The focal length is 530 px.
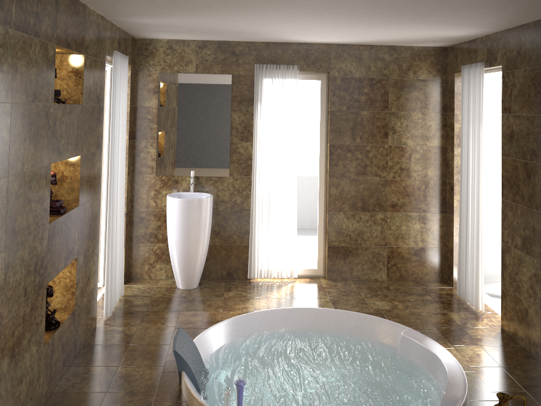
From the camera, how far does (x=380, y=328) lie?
4.31m

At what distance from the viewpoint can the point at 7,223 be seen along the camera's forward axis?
2666 millimetres

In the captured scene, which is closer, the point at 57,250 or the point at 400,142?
the point at 57,250

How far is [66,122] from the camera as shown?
338cm

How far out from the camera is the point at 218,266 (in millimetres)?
5806

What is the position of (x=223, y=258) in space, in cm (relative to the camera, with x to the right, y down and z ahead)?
(-49, 56, 579)

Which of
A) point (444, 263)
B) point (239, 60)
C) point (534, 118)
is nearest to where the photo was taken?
point (534, 118)

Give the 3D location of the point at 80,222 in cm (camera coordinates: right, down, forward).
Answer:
(-136, 13, 389)

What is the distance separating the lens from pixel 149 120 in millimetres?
5498

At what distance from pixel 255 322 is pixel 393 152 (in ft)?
7.96

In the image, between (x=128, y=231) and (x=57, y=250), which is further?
(x=128, y=231)

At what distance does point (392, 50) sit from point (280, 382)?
3527 millimetres

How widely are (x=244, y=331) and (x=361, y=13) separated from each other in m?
2.52

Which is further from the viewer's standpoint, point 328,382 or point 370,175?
point 370,175

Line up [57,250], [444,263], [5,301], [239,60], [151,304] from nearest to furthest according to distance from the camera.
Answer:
[5,301], [57,250], [151,304], [239,60], [444,263]

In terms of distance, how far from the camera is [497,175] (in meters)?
5.43

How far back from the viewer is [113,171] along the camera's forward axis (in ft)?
15.2

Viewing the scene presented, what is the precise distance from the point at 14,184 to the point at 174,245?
2722 millimetres

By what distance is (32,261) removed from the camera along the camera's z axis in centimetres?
304

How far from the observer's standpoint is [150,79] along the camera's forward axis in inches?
214

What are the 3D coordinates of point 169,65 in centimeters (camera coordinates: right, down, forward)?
(-106, -142, 541)

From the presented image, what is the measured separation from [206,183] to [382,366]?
8.54 feet

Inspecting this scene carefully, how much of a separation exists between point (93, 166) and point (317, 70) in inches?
102
